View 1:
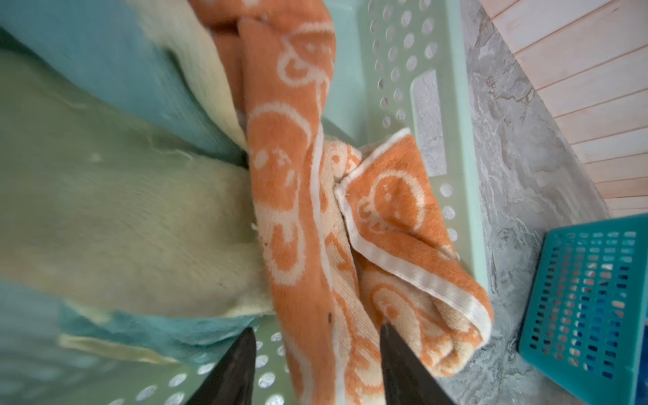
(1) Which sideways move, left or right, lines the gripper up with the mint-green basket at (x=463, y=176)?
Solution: right
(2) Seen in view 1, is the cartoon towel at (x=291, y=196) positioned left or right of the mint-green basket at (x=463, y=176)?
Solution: left
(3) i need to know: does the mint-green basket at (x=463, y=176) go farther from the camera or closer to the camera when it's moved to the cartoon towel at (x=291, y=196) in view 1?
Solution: closer
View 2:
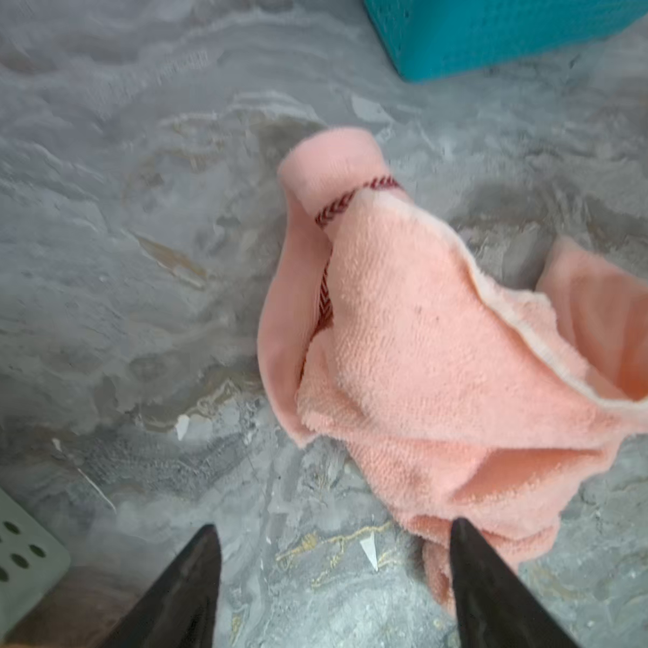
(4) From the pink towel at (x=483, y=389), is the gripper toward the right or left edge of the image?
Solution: left
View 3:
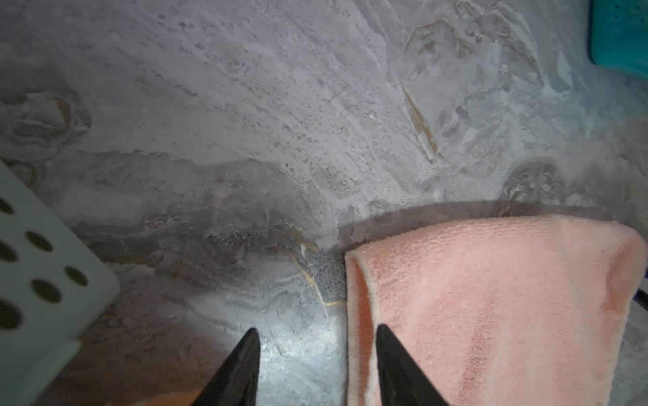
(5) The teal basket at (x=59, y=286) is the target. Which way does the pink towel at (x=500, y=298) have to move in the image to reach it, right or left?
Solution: left
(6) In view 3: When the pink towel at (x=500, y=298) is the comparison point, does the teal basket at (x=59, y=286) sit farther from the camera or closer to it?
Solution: closer
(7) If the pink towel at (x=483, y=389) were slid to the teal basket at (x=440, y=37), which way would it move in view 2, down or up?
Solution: up
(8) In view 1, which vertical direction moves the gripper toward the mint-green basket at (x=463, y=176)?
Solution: up
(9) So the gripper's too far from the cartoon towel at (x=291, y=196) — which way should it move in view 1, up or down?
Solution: up
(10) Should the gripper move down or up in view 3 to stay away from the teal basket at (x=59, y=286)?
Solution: down
